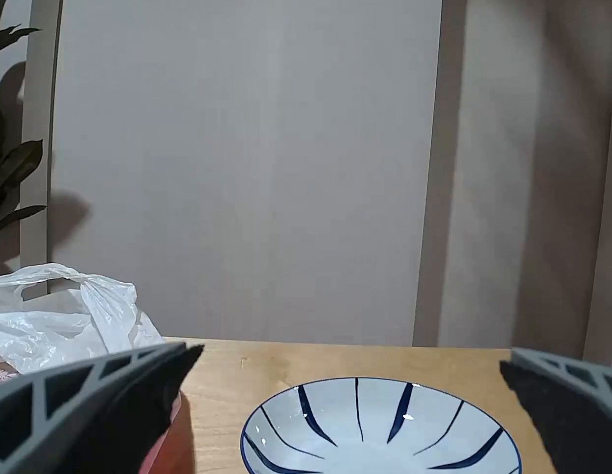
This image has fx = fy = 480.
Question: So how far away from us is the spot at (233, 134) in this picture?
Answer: 1.686 m

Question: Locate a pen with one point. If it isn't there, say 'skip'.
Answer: skip

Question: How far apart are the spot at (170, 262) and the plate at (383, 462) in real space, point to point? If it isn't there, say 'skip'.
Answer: 1.493 m

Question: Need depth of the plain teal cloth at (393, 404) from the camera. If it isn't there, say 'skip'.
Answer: skip

